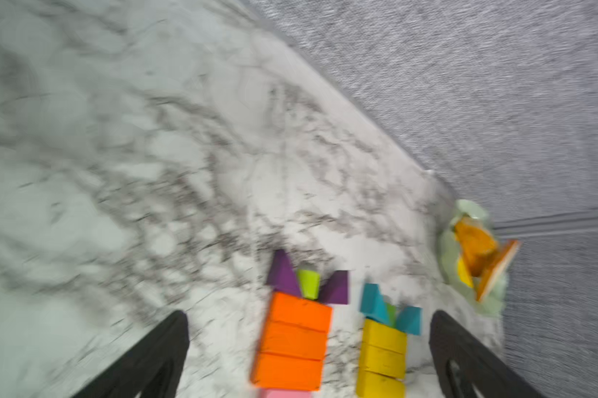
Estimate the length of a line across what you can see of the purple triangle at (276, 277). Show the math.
Real size ≈ 3.3 cm
Edge pixels: (267, 281), (294, 271)
Apparent size = √((294 − 267)² + (281 − 271)²) = 29 px
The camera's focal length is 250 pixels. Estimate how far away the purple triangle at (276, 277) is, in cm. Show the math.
Depth = focal length × real size ÷ apparent size = 250 × 3.3 ÷ 29 = 28.4 cm
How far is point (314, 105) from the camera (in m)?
0.406
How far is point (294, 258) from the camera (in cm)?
32.2
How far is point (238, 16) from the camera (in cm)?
35.7
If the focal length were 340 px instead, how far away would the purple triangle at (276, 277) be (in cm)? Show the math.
Depth = focal length × real size ÷ apparent size = 340 × 3.3 ÷ 29 = 38.7 cm
